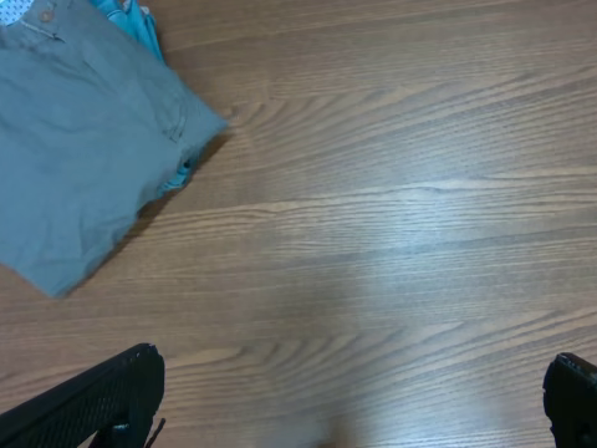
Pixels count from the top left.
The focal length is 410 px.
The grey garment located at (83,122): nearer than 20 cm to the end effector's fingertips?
no

